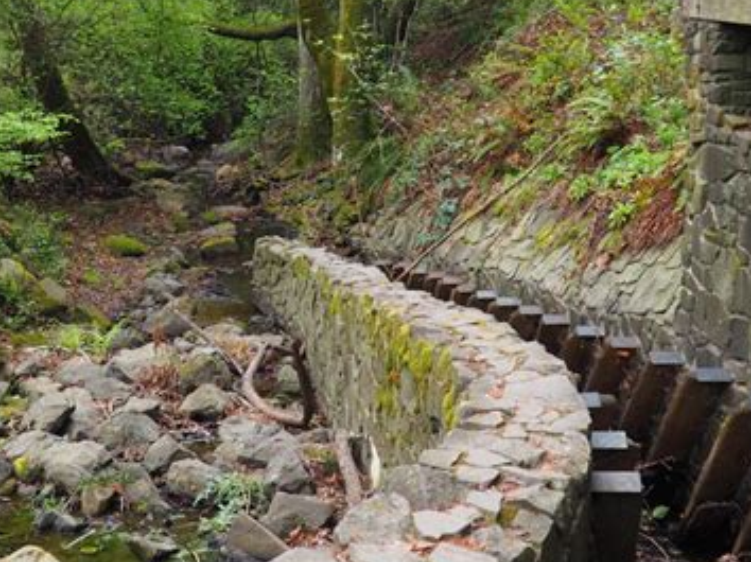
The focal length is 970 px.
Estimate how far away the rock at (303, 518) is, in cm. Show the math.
Endpoints: (260, 517), (333, 522)
Actual span ≈ 40.2 cm
Span in pixels = √((333 - 260)² + (522 - 517)²) = 73 px
Distance = focal length · actual span / span in pixels = 970 · 40.2 / 73 = 534.2 cm
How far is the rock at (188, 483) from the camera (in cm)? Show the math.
Endpoints: (163, 479), (220, 479)
Actual span ≈ 36.5 cm
Span in pixels = 220 - 163 = 57 px
Distance = focal length · actual span / span in pixels = 970 · 36.5 / 57 = 621.1 cm
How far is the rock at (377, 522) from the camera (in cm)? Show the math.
Endpoints: (334, 528), (412, 520)
Actual span ≈ 27.5 cm
Span in pixels = √((412 - 334)² + (528 - 520)²) = 78 px
Distance = focal length · actual span / span in pixels = 970 · 27.5 / 78 = 342.0 cm
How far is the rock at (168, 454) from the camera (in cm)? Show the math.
Endpoints: (145, 469), (180, 443)
Actual span ≈ 30.0 cm
Span in pixels = √((180 - 145)² + (469 - 443)²) = 44 px
Distance = focal length · actual span / span in pixels = 970 · 30.0 / 44 = 661.4 cm
